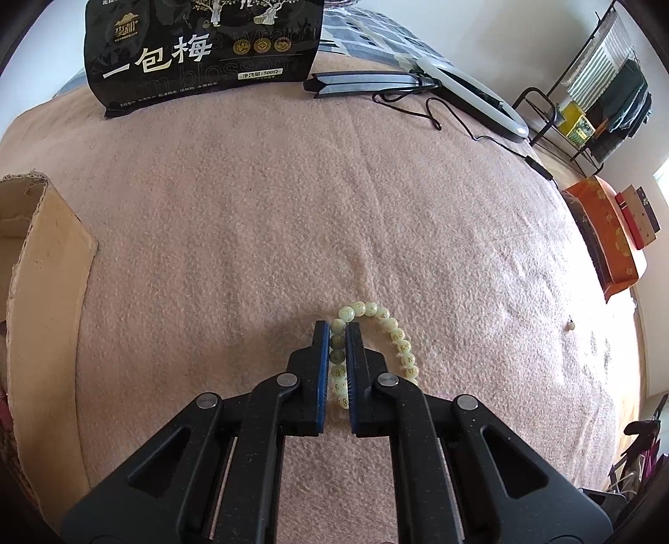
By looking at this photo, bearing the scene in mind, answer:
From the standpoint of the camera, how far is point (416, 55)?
0.473 metres

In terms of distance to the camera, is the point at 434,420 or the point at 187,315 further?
the point at 187,315

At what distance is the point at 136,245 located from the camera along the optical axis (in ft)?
0.390

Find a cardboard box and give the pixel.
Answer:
(38, 260)

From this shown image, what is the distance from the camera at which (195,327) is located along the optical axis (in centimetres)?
11.2

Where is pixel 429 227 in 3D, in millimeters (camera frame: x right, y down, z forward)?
(68, -26, 177)

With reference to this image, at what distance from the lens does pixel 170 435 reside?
4.8cm

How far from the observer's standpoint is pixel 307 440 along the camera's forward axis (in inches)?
3.99

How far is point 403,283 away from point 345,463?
0.108 metres

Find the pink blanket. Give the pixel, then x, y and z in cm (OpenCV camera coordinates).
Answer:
(259,201), at (-4.7, -3.8, 15.1)

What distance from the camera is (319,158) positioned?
7.09 inches

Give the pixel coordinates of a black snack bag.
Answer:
[201, 50]

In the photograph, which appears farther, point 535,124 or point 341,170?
point 535,124

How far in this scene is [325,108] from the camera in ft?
0.701

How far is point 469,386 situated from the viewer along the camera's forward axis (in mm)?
132

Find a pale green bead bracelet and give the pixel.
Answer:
[391,331]

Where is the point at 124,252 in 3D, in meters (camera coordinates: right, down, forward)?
(-0.125, -0.007, 0.115)

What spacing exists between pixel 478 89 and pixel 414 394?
596 millimetres

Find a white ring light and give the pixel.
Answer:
(481,98)

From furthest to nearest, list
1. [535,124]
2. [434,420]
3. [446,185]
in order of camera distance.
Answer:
[535,124]
[446,185]
[434,420]

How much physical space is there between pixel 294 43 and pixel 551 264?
35.3 centimetres

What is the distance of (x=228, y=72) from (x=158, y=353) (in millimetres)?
245

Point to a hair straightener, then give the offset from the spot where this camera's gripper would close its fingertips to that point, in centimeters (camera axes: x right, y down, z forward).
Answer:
[368,82], offset (3.6, -23.1, 9.8)
